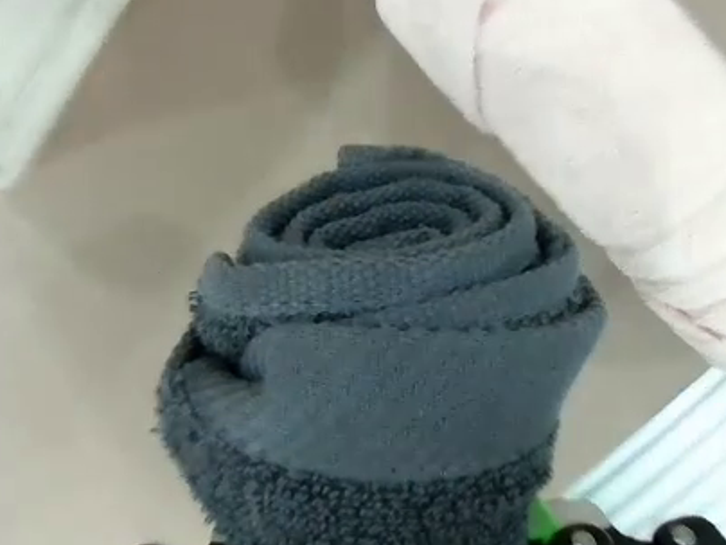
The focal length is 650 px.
the grey towel located at <381, 366> depth - 3.3 inches
the point at <212, 18> depth - 10.2 inches
the point at <44, 538> depth - 14.4 inches
the point at <687, 105> depth - 7.4 inches
the point at <164, 13> depth - 10.3 inches
